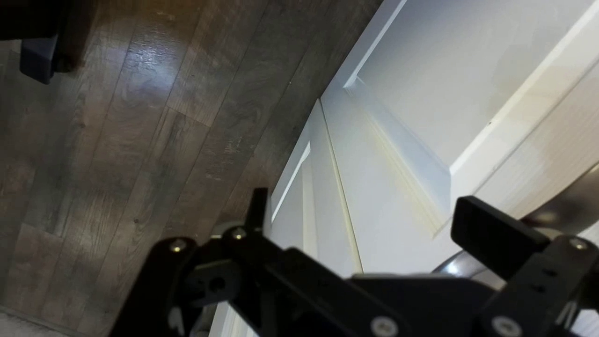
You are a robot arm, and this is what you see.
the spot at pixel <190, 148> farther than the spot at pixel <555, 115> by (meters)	0.928
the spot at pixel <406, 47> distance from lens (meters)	0.557
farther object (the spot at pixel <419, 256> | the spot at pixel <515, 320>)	spot at pixel <419, 256>
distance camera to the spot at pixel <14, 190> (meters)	1.197
